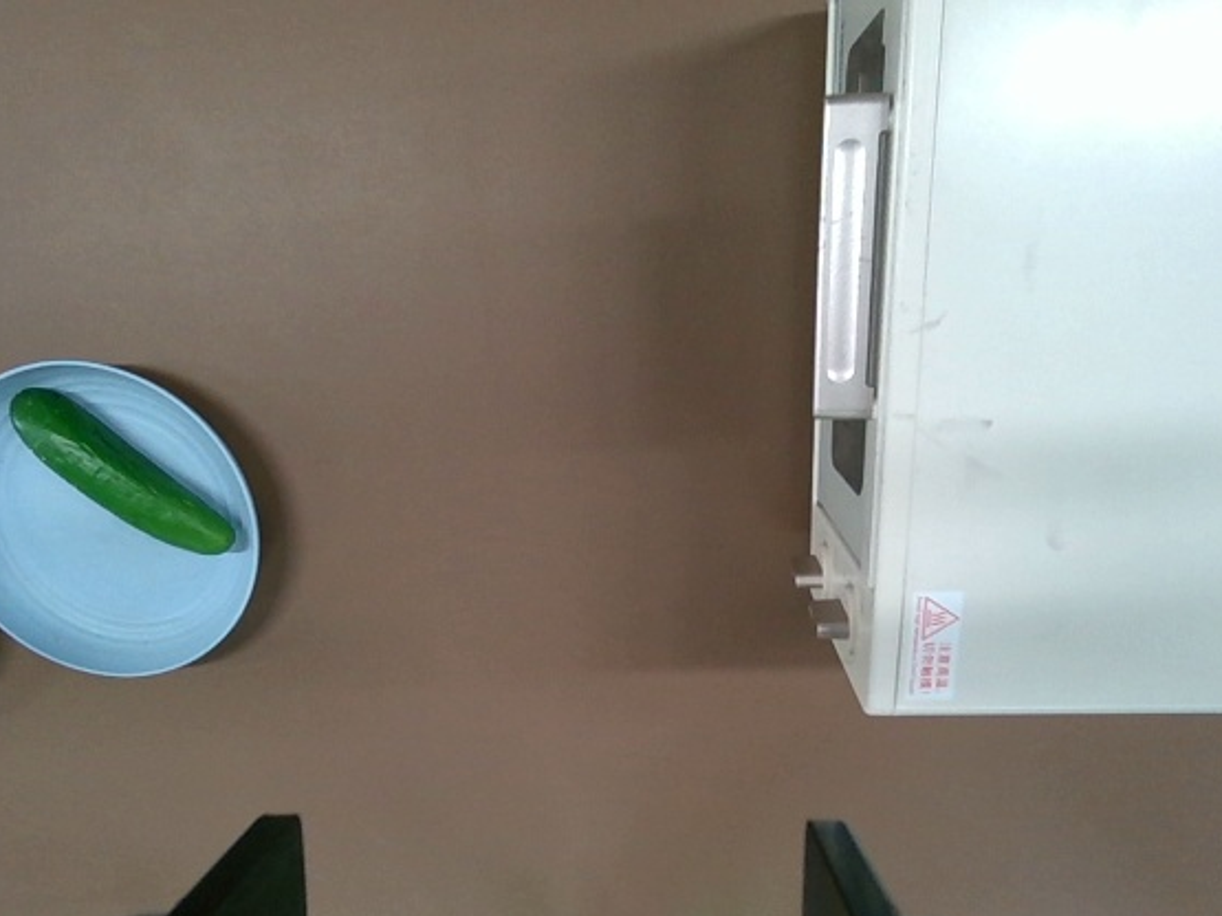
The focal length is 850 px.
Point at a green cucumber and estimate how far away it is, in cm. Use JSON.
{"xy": [126, 470], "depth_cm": 55.6}
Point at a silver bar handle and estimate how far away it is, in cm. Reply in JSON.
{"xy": [853, 274], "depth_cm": 36.1}
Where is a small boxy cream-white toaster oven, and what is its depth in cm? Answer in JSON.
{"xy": [1097, 355], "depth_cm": 35.2}
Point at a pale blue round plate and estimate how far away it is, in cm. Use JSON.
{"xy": [40, 595], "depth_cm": 60.8}
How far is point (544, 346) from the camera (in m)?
0.558
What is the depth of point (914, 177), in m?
0.337
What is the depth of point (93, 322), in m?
0.560
